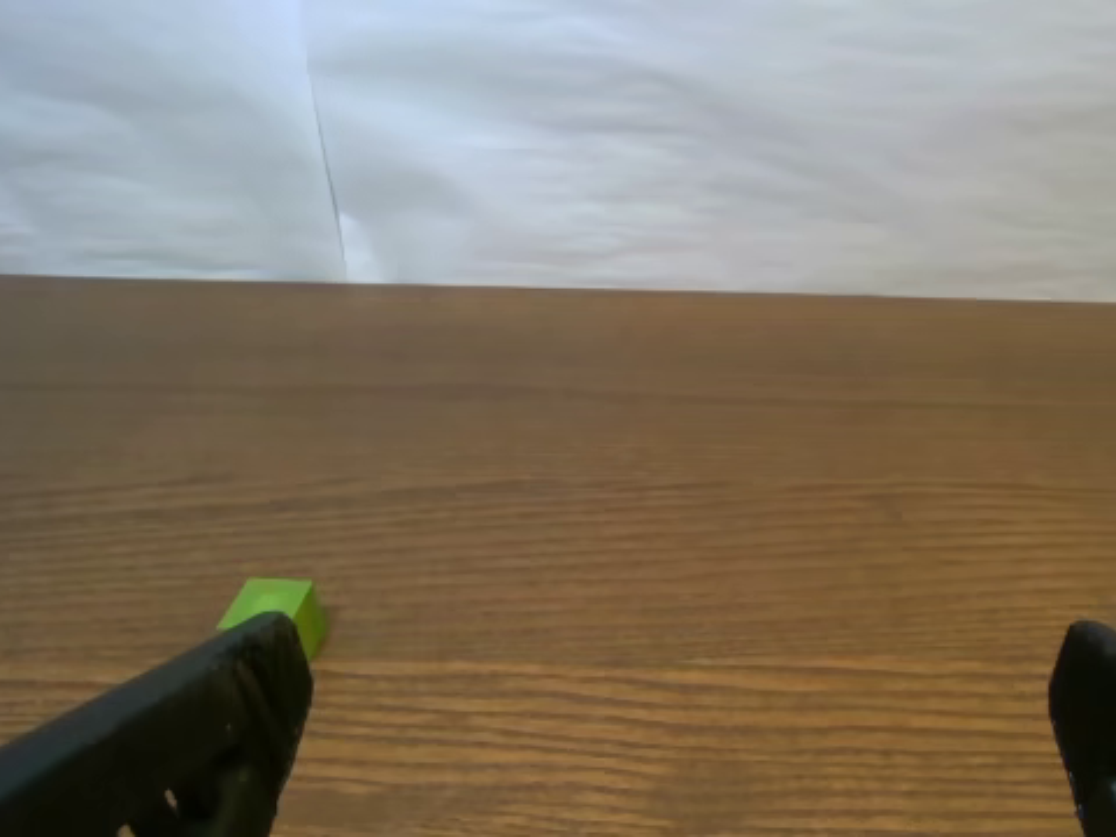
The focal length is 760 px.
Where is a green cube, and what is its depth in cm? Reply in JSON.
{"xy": [268, 594], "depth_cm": 30.4}
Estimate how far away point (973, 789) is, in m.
0.270
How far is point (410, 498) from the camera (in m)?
0.399
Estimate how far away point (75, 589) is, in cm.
33.4
